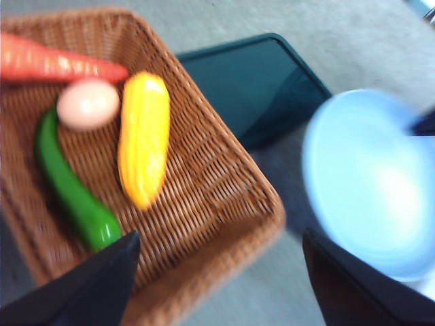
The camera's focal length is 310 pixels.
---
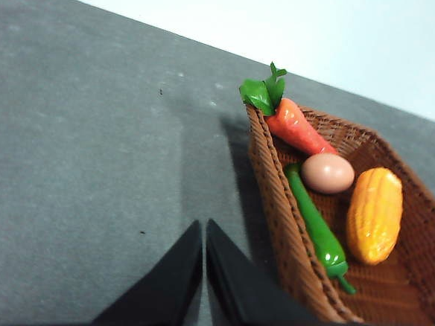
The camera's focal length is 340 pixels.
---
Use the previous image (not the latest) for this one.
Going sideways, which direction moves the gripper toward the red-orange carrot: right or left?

Left.

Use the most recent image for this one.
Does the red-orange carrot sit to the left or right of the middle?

Right.

